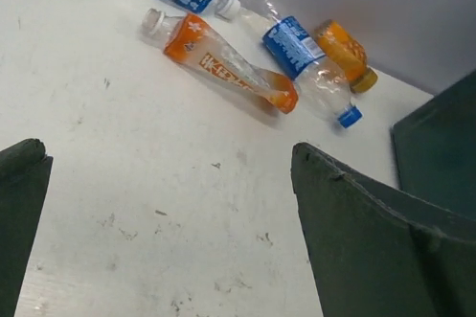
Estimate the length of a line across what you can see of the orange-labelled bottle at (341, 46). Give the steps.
Physical size ≈ 12.1 cm
Opposite edges: (323, 22), (370, 86)
Size in pixels = √((370 − 323)² + (86 − 22)²) = 79 px
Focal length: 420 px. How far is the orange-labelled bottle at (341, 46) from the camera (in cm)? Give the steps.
Distance from the camera = focal length × physical size ÷ size in pixels = 420 × 12.1 ÷ 79 = 64.3 cm
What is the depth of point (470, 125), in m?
0.50
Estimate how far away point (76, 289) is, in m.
0.35
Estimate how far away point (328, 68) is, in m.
0.56
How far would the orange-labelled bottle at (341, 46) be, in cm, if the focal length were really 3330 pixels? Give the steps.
Distance from the camera = focal length × physical size ÷ size in pixels = 3330 × 12.1 ÷ 79 = 510.0 cm
